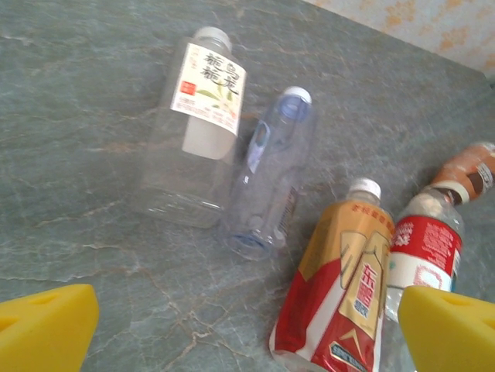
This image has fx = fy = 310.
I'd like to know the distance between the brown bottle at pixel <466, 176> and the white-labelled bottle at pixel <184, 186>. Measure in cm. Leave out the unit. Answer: 35.0
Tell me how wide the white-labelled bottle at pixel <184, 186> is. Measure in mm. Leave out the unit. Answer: 64
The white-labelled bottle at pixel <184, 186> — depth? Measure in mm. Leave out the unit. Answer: 214
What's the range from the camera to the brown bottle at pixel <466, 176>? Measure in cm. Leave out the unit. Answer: 36.8
